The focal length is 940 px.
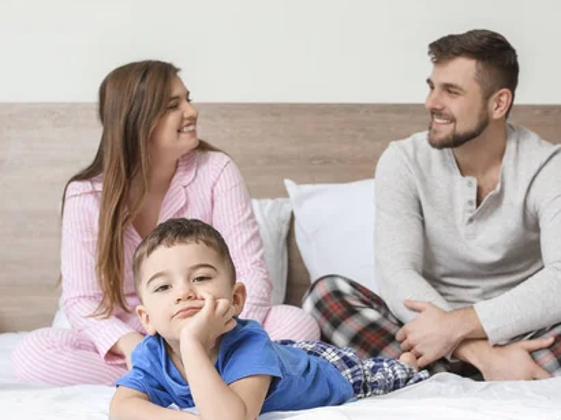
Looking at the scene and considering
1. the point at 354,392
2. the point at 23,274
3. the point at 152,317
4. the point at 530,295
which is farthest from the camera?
the point at 23,274

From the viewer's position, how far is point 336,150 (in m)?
2.96

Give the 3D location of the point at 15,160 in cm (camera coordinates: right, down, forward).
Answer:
(-83, -16, 298)

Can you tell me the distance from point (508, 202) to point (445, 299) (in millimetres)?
271

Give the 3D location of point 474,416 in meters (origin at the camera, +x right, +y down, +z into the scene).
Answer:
(0.24, 0.26, 1.17)

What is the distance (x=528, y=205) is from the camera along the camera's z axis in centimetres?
216

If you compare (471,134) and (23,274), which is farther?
(23,274)

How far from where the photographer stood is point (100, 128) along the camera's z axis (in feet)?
9.76

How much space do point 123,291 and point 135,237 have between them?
120 millimetres

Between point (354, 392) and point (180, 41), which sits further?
point (180, 41)

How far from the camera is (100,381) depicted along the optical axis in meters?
1.88

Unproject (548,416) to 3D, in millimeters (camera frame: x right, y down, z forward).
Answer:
(336, 260, 1166)

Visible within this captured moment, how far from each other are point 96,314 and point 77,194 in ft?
0.94

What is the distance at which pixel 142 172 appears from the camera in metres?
2.03

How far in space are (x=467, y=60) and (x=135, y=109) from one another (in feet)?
2.65

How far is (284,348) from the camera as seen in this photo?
1403 millimetres

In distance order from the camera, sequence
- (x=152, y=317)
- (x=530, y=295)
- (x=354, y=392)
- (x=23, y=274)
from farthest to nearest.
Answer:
(x=23, y=274), (x=530, y=295), (x=354, y=392), (x=152, y=317)

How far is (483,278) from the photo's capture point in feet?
7.29

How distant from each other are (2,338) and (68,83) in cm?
84

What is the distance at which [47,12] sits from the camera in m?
3.02

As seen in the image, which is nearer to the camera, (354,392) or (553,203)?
(354,392)

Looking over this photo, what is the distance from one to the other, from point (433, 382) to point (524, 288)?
1.36 feet

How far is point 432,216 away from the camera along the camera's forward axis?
2203 millimetres
